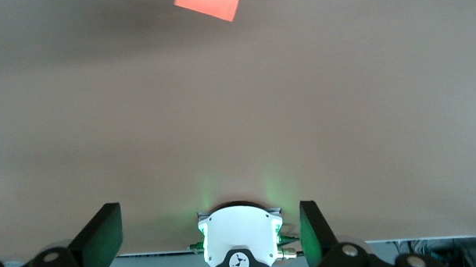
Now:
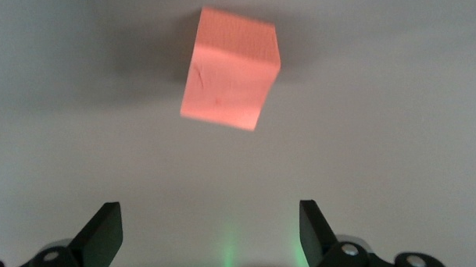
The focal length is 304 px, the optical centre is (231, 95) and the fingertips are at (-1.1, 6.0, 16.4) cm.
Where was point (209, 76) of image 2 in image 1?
out of view
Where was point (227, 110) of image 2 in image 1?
[212, 0]
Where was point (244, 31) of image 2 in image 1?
out of view
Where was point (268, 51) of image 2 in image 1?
out of view
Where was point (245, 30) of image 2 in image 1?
out of view
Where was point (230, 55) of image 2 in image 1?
out of view
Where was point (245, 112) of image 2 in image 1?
[226, 3]
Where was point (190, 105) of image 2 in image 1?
out of view
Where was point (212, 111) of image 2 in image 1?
[200, 1]
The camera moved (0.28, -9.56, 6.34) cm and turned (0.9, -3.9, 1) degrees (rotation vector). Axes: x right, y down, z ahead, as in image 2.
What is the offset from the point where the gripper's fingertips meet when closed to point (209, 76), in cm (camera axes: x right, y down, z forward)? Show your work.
Match in image 1: out of view, so can't triangulate
Estimated depth ≈ 20.8 cm
Right of the camera = (x − centre x) × depth / focal length = (209 − 231) × 20.8 / 304 = -1.5 cm
Down from the camera = (y − centre y) × depth / focal length = (76 − 95) × 20.8 / 304 = -1.3 cm
From the fingertips = (right, down, depth) − fingertips = (-1.5, -1.3, 20.8) − (-1.1, 6.0, 16.4) = (-0.4, -7.3, 4.4) cm
Between the fingers? no
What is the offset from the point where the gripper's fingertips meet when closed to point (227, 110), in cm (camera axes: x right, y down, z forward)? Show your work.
Match in image 1: (212, 0)
Lens distortion: small
With the camera's turn undone = (212, 0) rotated by (-0.9, 3.9, -1) degrees = (231, 6)
Shift in y = 6 − 110 = -104 px
Pixels from centre = 6 − 95 = -89 px
Depth = (focal length × move down − pixels from centre × move ahead) / shift = (304 × (-9.56) − (-89) × 6.34) / (-104) = (-2906.24 − (-564.26)) / (-104) = -2341.98 / (-104) = 22.5 cm
Right of the camera = (x − centre x) × depth / focal length = (227 − 231) × 22.5 / 304 = -0.3 cm
Down from the camera = (y − centre y) × depth / focal length = (110 − 95) × 22.5 / 304 = 1.1 cm
From the fingertips = (right, down, depth) − fingertips = (-0.3, 1.1, 22.5) − (-1.1, 6.0, 16.4) = (0.8, -4.9, 6.1) cm
Between the fingers? no
